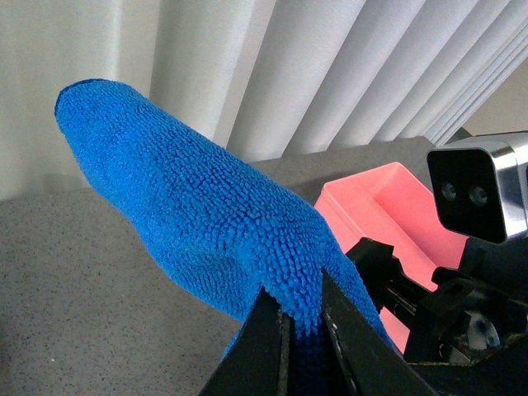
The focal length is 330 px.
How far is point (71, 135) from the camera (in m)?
0.145
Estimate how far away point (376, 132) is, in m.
0.874
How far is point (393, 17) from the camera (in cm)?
57.6
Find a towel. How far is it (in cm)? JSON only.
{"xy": [190, 206], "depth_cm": 10.2}
